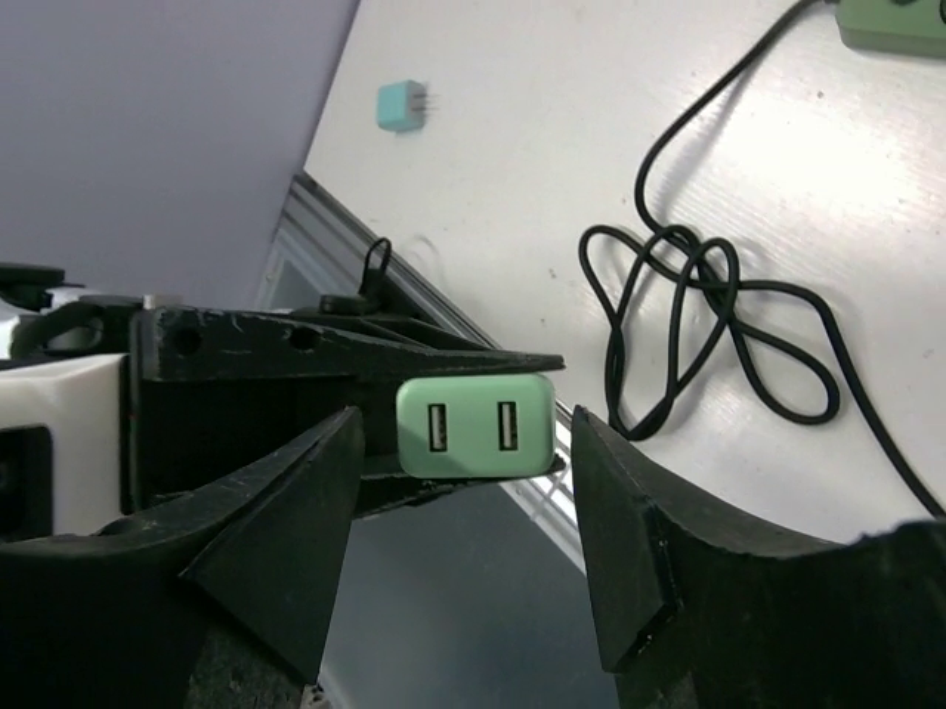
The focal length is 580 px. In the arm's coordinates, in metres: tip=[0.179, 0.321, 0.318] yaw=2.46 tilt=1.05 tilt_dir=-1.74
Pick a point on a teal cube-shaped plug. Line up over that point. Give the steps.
Teal cube-shaped plug: at (464, 427)
Where the gripper would land: (464, 423)
Error right in the picture ≈ 0.000 m
Error up in the picture ≈ -0.001 m
Picture right, in the arm's axes = (cos(yaw), sin(yaw)) = (cos(2.46), sin(2.46)) = (-0.777, 0.630)
Picture up, in the arm's axes = (-sin(yaw), cos(yaw)) = (-0.630, -0.777)
Move = error right × picture right + error up × picture up = 0.000 × (-0.777, 0.630) + (-0.001) × (-0.630, -0.777) = (0.001, 0.001) m
Goal = tip + move = (0.179, 0.321) + (0.001, 0.001) = (0.180, 0.322) m
Length of the move = √(0.001² + 0.001²) = 0.001 m
Lined up before moving (within 0.02 m)? 0.001 < 0.02, so yes
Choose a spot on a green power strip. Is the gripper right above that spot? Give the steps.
Green power strip: at (884, 25)
Where the gripper would land: (464, 423)
Error right in the picture ≈ 0.056 m
Error up in the picture ≈ 0.195 m
Picture right, in the arm's axes = (cos(yaw), sin(yaw)) = (cos(2.46), sin(2.46)) = (-0.777, 0.630)
Picture up, in the arm's axes = (-sin(yaw), cos(yaw)) = (-0.630, -0.777)
Move = error right × picture right + error up × picture up = 0.056 × (-0.777, 0.630) + 0.195 × (-0.630, -0.777) = (-0.166, -0.116) m
Goal = tip + move = (0.179, 0.321) + (-0.166, -0.116) = (0.013, 0.205) m
Length of the move = √((-0.166)² + (-0.116)²) = 0.203 m
Lined up (within 0.02 m)? 0.203 ≥ 0.02, so no
